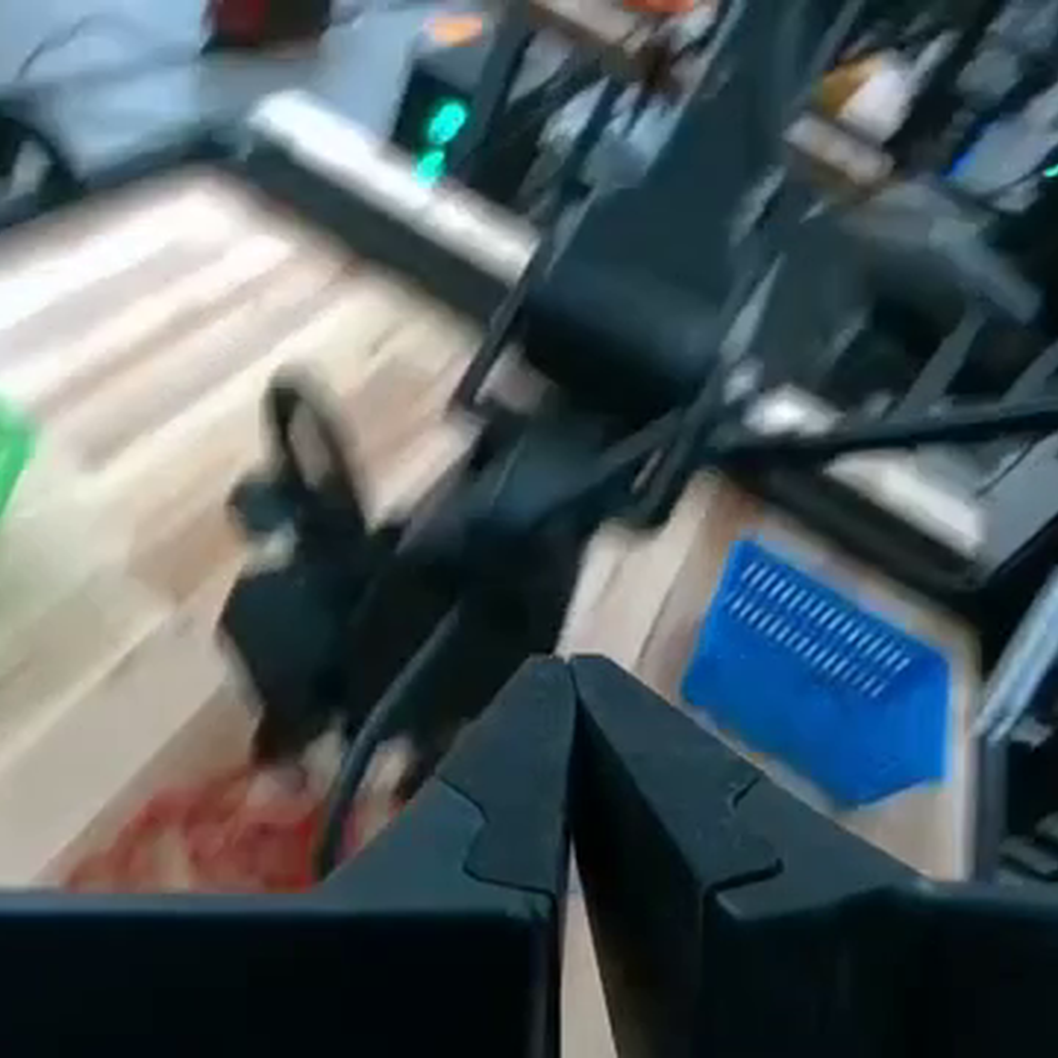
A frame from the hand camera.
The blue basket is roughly sixteen centimetres across.
